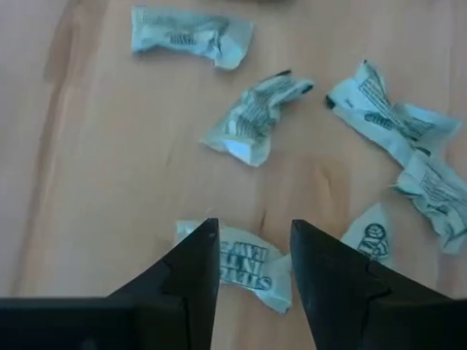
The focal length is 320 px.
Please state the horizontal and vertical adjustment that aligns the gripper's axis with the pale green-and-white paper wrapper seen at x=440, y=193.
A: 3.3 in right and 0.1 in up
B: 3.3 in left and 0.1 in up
A
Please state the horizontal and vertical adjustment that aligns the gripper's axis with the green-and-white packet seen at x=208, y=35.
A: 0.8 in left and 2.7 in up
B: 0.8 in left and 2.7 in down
A
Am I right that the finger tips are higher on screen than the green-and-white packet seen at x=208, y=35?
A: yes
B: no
B
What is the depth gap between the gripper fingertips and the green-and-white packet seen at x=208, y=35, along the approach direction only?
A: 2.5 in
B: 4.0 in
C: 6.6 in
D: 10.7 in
A
